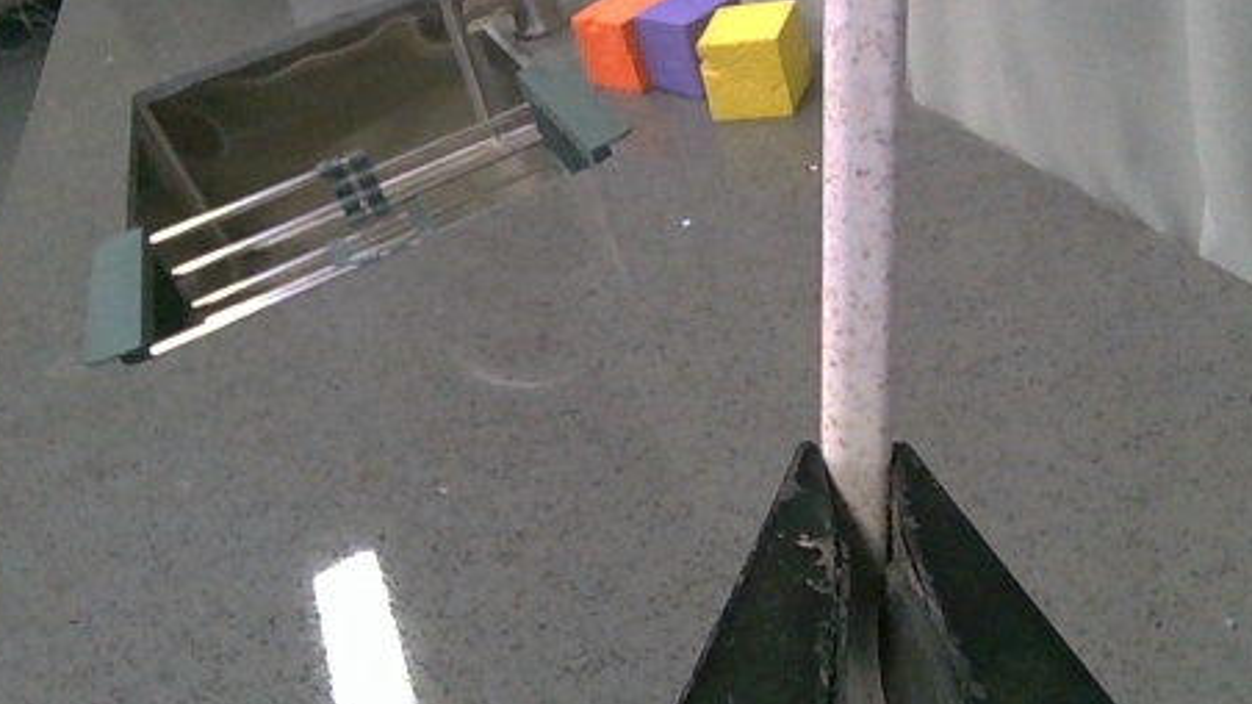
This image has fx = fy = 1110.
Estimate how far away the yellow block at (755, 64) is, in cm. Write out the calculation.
True size ≈ 8.0 cm
Edges: (749, 3), (761, 116)
Size in the image = √((761 - 749)² + (116 - 3)²) = 114 px
Depth = focal length · true size / size in the image = 1110 · 8.0 / 114 = 77.9 cm
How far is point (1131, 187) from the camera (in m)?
0.57
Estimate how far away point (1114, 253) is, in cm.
55.4
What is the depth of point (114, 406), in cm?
64.1
